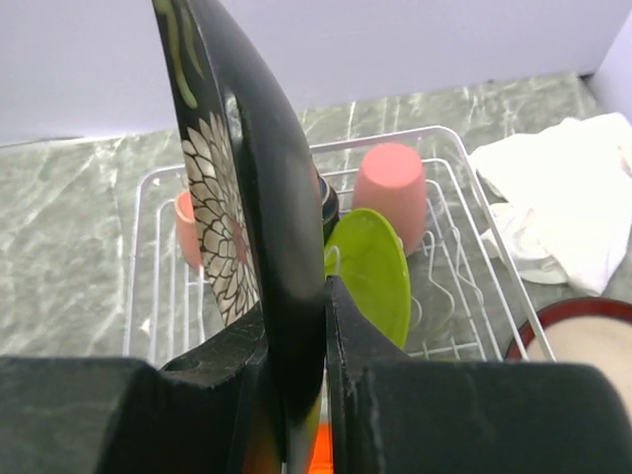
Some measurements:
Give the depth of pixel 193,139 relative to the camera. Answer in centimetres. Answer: 23.5
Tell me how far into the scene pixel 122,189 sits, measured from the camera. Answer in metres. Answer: 0.554
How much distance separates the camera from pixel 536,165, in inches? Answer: 19.5
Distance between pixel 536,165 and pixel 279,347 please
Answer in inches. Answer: 19.3
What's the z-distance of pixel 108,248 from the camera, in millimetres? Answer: 509
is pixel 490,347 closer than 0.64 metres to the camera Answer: yes
